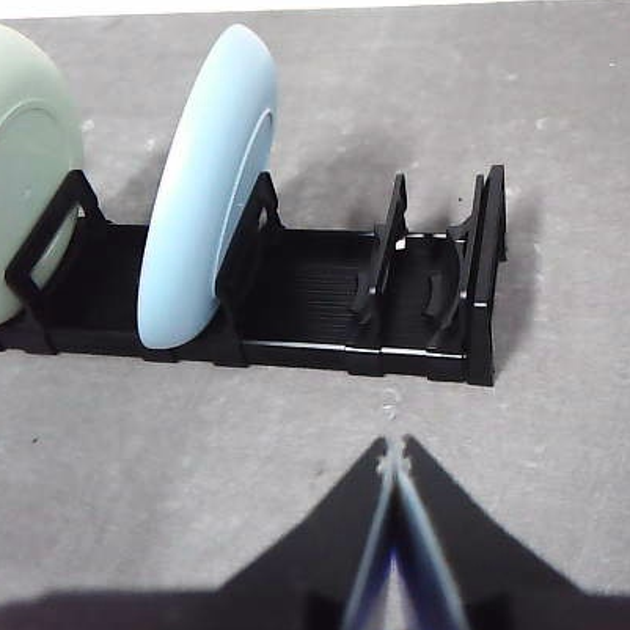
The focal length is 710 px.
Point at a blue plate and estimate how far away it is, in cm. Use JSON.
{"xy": [220, 146], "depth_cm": 35.1}
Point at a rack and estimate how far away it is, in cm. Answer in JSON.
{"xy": [346, 308], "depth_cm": 48.5}
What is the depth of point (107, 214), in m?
0.596
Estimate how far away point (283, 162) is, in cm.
60.9
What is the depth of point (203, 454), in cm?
43.7
